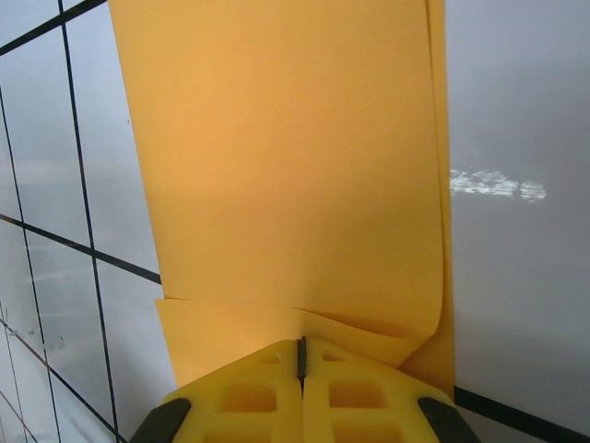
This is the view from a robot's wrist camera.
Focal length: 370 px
What's the distance between the spot at pixel (252, 321) and the spot at pixel (519, 293) (inches)?
3 in
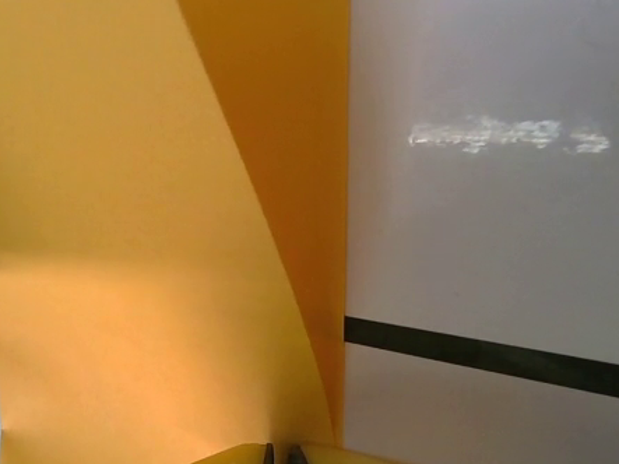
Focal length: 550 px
What's the distance between the spot at pixel (398, 277) and the spot at pixel (431, 32)?
Options: 3 in | 2 in | 1 in | 5 in
1 in
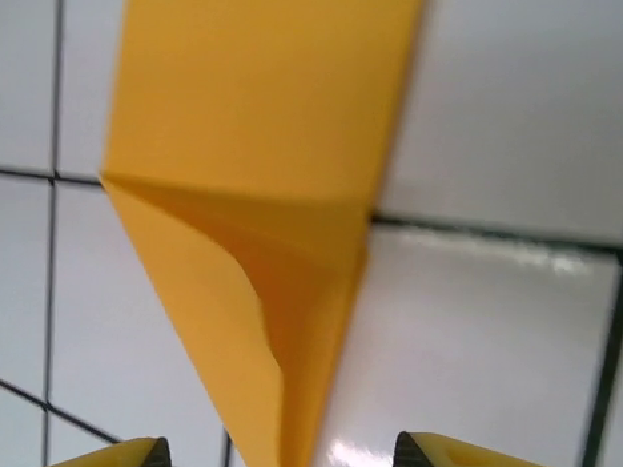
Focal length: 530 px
What's the distance between the spot at pixel (523, 402) and the spot at pixel (377, 45) (inches)?
4 in
